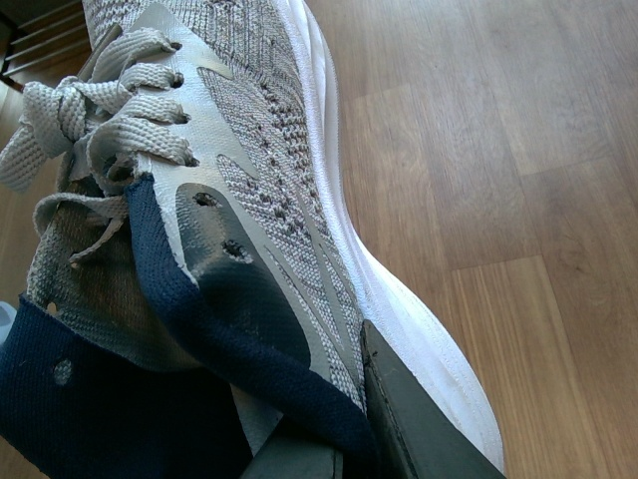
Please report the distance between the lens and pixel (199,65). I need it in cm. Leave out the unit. 10.8
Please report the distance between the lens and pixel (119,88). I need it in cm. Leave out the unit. 9.6
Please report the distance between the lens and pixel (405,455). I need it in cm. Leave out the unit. 6.1
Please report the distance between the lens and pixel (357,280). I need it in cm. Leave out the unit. 12.4
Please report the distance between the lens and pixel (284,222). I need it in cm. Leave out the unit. 8.9
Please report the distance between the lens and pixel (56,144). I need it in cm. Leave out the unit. 9.7
